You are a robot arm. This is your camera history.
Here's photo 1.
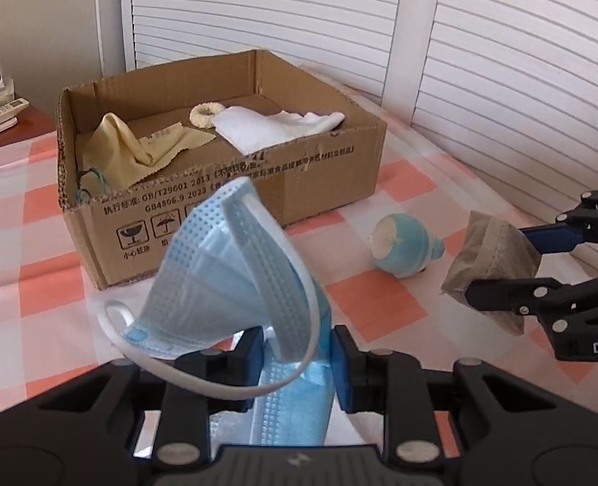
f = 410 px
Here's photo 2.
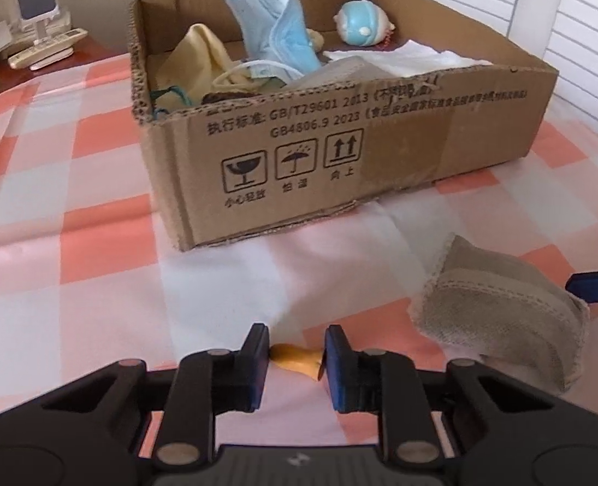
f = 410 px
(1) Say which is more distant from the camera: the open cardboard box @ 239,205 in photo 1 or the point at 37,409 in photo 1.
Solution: The open cardboard box @ 239,205 in photo 1
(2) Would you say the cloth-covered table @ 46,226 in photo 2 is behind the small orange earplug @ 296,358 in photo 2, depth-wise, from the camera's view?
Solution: Yes
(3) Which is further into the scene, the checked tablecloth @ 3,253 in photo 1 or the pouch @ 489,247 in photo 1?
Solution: The checked tablecloth
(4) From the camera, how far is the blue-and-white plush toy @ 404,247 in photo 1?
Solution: Roughly 27.8 centimetres
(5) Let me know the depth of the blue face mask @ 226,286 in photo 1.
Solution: Roughly 12.8 centimetres
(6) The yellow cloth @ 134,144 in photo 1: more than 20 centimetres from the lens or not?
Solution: Yes
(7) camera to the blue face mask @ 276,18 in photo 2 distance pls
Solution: Roughly 27.6 centimetres
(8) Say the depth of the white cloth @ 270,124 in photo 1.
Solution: Roughly 38.8 centimetres
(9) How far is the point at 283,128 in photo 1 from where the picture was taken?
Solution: Roughly 38.6 centimetres
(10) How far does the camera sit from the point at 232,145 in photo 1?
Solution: Roughly 40.1 centimetres
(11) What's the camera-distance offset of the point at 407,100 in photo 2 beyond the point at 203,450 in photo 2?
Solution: Roughly 11.9 centimetres
